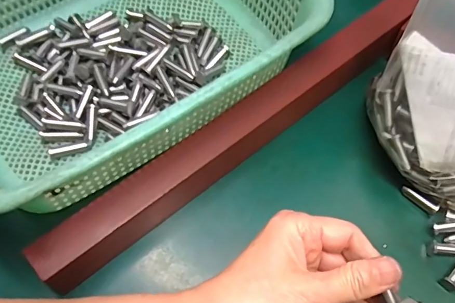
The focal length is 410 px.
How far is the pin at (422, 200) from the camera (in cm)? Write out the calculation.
Edges: (401, 188), (438, 211)
Actual span ≈ 3.3 cm
Span in pixels = √((438 - 401)² + (211 - 188)²) = 44 px
Depth = focal length · actual span / span in pixels = 410 · 3.3 / 44 = 30.8 cm
